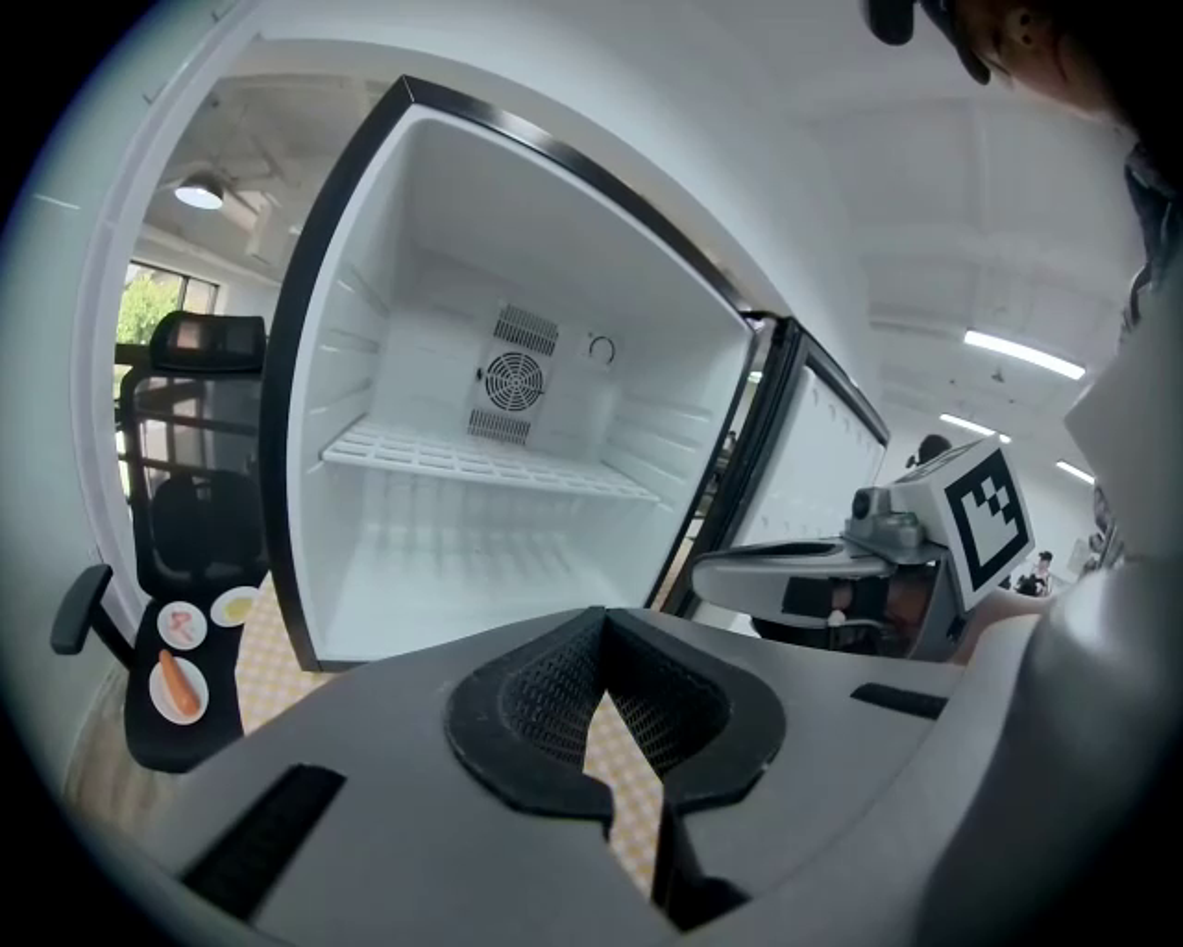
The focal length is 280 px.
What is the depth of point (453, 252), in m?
0.26
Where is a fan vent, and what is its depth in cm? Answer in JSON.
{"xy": [511, 376], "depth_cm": 36.1}
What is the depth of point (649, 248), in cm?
19.5
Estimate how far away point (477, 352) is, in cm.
33.2
